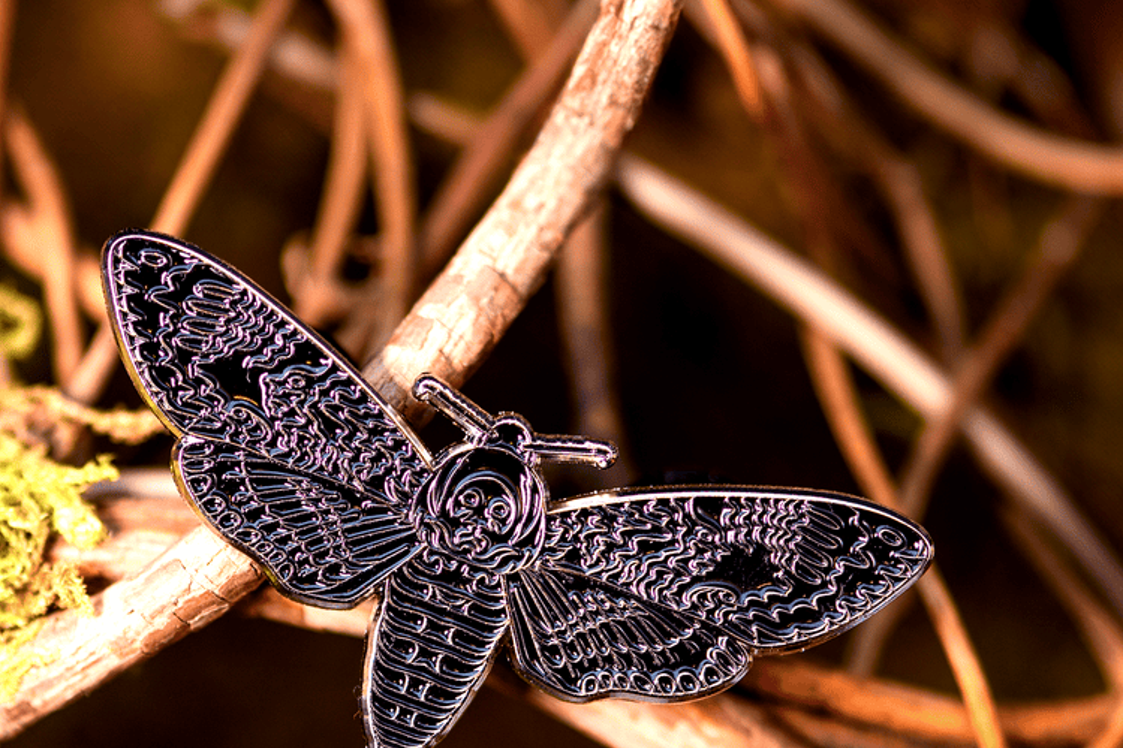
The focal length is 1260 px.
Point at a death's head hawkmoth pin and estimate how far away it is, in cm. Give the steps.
Location: (475, 519)
Opposite edges: (122, 352), (822, 639)
Size in pixels = √((822 − 122)² + (639 − 352)²) = 757 px
Physical size ≈ 4.2 cm
Depth = focal length × physical size ÷ size in pixels = 1260 × 4.2 ÷ 757 = 7.0 cm
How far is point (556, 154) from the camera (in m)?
0.073
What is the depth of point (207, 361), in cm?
6.8
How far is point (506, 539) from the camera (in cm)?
7.0
